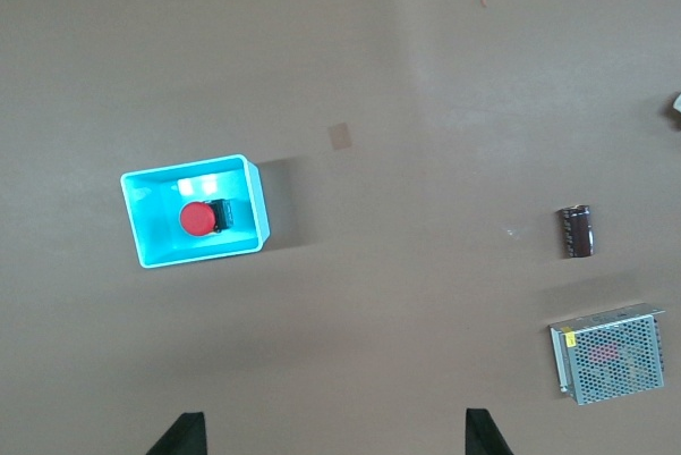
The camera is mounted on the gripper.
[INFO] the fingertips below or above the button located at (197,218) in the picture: below
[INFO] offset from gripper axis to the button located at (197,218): left 17.6cm; up 7.4cm
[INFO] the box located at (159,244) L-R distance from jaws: left 24.3cm
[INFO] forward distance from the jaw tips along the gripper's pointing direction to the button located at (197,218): 32.5cm
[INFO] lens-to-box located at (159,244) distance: 53.4cm
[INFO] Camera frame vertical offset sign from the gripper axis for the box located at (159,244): up
